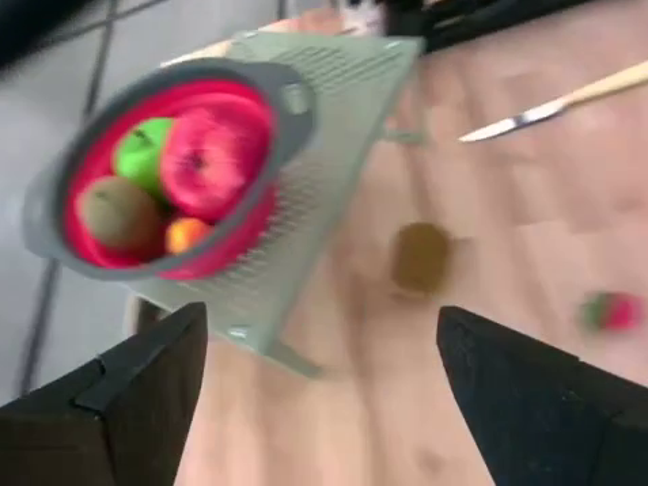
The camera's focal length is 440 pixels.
**Question:** Say the red bowl seen at column 203, row 92 is blown rightward. Does it drift toward the edge or the middle of the image?
**Answer:** the middle

**Question:** If the small orange fruit seen at column 188, row 228 were dragged vertically to the bottom of the photo, would the bottom-right quarter contain it?
**Answer:** no

